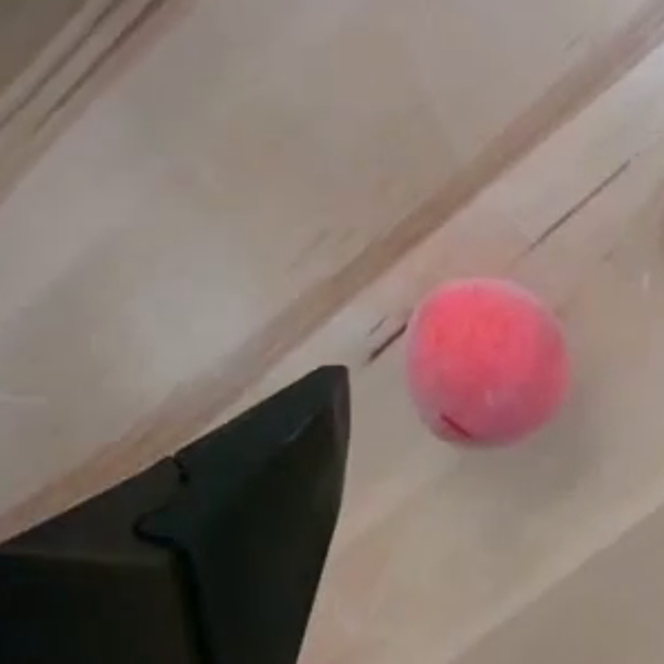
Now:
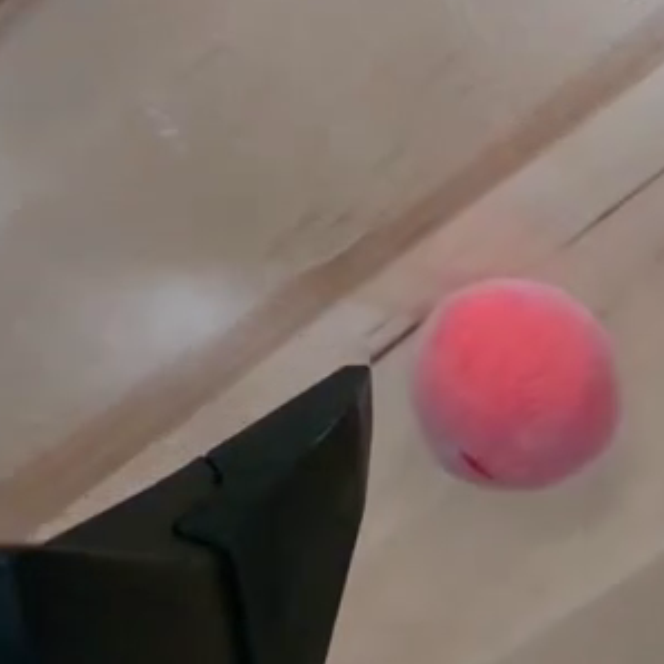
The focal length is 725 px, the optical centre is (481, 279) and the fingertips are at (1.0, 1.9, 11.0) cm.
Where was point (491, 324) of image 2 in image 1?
[461, 308]
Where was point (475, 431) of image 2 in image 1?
[455, 403]
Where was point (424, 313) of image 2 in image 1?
[411, 310]
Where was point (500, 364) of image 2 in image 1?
[473, 348]
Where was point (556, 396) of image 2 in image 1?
[519, 373]
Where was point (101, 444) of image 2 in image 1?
[153, 435]
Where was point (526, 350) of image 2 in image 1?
[494, 337]
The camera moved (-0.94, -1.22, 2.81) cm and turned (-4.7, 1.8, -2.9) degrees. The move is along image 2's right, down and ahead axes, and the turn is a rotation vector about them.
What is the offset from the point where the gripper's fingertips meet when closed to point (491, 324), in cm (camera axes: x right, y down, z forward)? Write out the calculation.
In image 1: (461, 308)
Lens distortion: small
Corrected for the turn = (461, 308) rotated by (4.7, -1.8, 2.9) degrees = (438, 247)
Disparity in y = 247 − 324 = -77 px
Pixels from centre = 247 − 279 = -32 px
Depth = (focal length × move down − pixels from centre × move ahead) / disparity = (725 × (-1.22) − (-32) × 2.81) / (-77) = (-884.5 − (-89.92)) / (-77) = -794.58 / (-77) = 10.3 cm
Right of the camera = (x − centre x) × depth / focal length = (491 − 481) × 10.3 / 725 = 0.1 cm
Down from the camera = (y − centre y) × depth / focal length = (324 − 279) × 10.3 / 725 = 0.6 cm
Offset = (right, down, depth) − fingertips = (0.1, 0.6, 10.3) − (1.0, 1.9, 11.0) = (-0.9, -1.3, -0.7) cm
Between the fingers? maybe
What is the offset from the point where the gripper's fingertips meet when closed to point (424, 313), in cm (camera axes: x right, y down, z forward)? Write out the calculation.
In image 1: (411, 310)
Lens distortion: small
Corrected for the turn = (411, 310) rotated by (4.7, -1.8, 2.9) degrees = (388, 246)
Disparity in y = 246 − 313 = -67 px
Pixels from centre = 246 − 279 = -33 px
Depth = (focal length × move down − pixels from centre × move ahead) / disparity = (725 × (-1.22) − (-33) × 2.81) / (-67) = (-884.5 − (-92.73)) / (-67) = -791.77 / (-67) = 11.8 cm
Right of the camera = (x − centre x) × depth / focal length = (424 − 481) × 11.8 / 725 = -0.9 cm
Down from the camera = (y − centre y) × depth / focal length = (313 − 279) × 11.8 / 725 = 0.6 cm
Offset = (right, down, depth) − fingertips = (-0.9, 0.6, 11.8) − (1.0, 1.9, 11.0) = (-1.9, -1.3, 0.8) cm
Between the fingers? maybe
